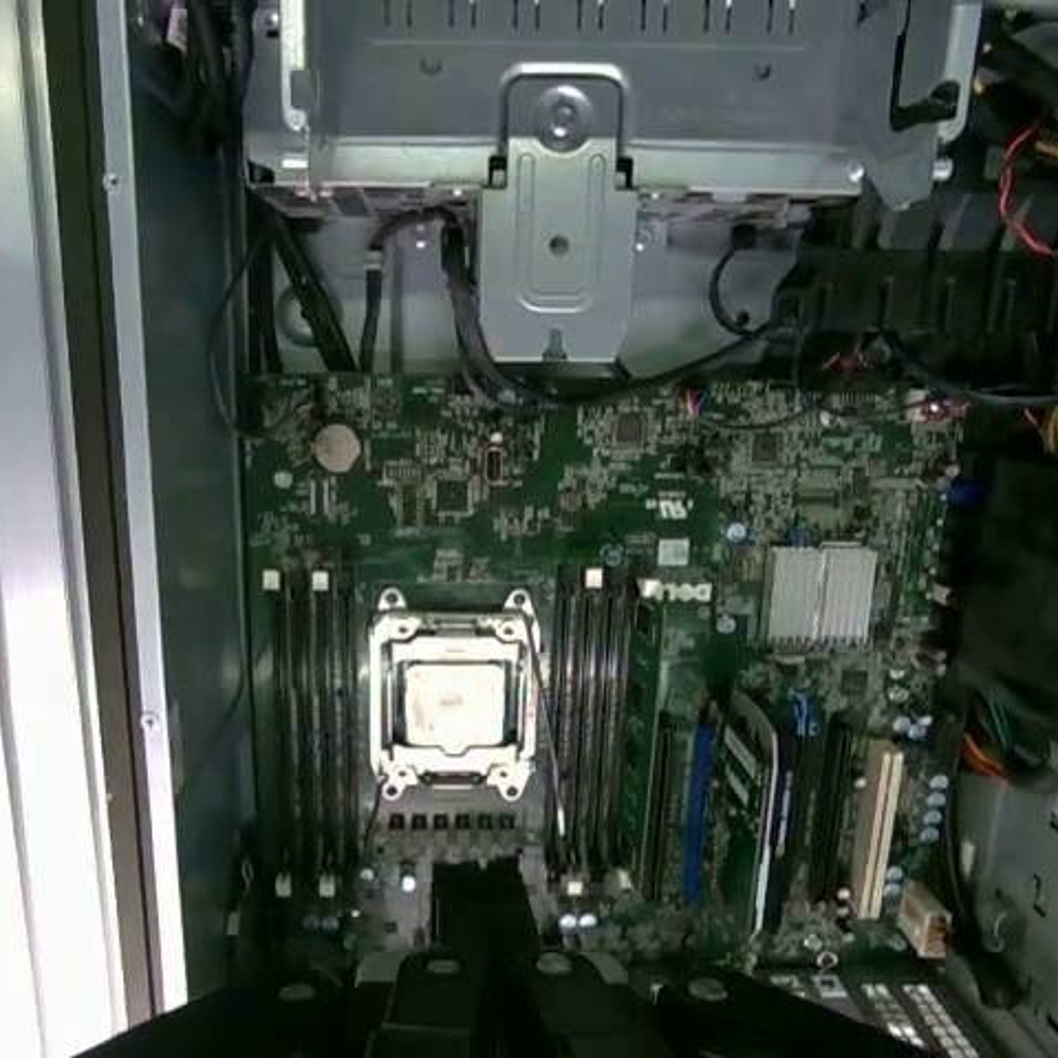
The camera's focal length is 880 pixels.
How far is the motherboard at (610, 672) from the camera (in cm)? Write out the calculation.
Physical size: about 31.0 cm
Edge pixels: (251, 667), (937, 677)
Size in pixels = sqrt((937 - 251)^2 + (677 - 667)^2) = 686 px
Depth = focal length * physical size / size in pixels = 880 * 31.0 / 686 = 39.8 cm
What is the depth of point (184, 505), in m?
0.279
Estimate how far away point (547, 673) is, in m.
0.392
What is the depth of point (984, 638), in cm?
34.8
